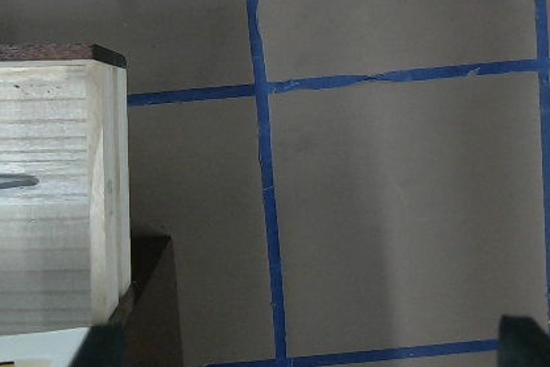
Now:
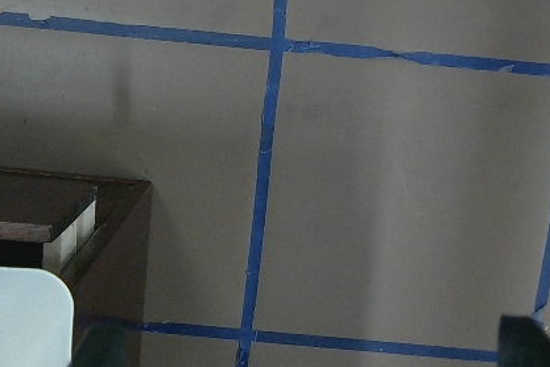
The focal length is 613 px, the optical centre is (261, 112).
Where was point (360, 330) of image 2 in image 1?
[389, 340]
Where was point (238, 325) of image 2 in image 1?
[272, 356]
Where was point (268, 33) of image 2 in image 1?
[251, 80]
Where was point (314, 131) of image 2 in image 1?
[310, 161]
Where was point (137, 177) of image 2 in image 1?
[155, 234]
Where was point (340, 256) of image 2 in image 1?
[357, 273]
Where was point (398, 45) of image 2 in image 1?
[371, 69]
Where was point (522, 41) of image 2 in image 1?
[483, 45]
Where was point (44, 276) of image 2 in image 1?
hidden
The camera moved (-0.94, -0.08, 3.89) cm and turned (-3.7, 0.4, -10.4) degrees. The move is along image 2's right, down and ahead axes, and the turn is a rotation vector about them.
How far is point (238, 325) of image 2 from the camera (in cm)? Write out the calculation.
In image 1: (272, 356)
Lens distortion: small
Without the rotation = (272, 356) rotated by (3.7, -0.4, 10.4) degrees = (228, 309)
Parallax in y = 309 - 325 = -16 px
Pixels from centre = 309 - 112 = 197 px
Depth = (focal length × move down - pixels from centre × move ahead) / parallax = (613 × (-0.08) - 197 × 3.89) / (-16) = (-49.04 - 766.33) / (-16) = -815.37 / (-16) = 51.0 cm
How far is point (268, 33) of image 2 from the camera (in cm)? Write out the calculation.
In image 1: (251, 80)
Lens distortion: small
Without the rotation = (251, 80) rotated by (3.7, -0.4, 10.4) degrees = (256, 39)
Parallax in x = 256 - 268 = -12 px
Pixels from centre = 256 - 261 = -5 px
Depth = (focal length × move right - pixels from centre × move ahead) / parallax = (613 × (-0.94) - (-5) × 3.89) / (-12) = (-576.22 - (-19.45)) / (-12) = -556.77 / (-12) = 46.4 cm
